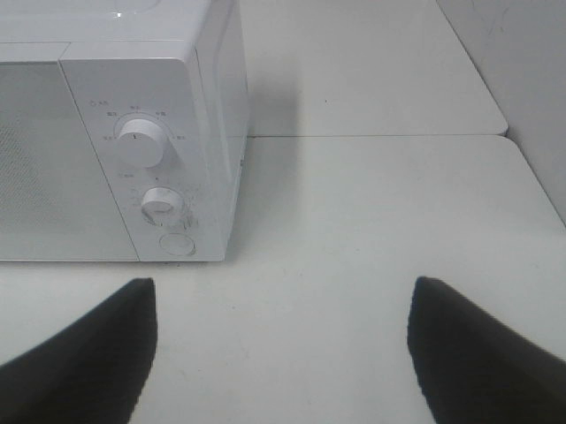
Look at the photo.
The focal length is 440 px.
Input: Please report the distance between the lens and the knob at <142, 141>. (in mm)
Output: 342
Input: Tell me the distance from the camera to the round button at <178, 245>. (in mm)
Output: 456
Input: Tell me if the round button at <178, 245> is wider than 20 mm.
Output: Yes.
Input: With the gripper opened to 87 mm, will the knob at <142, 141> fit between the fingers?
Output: Yes.
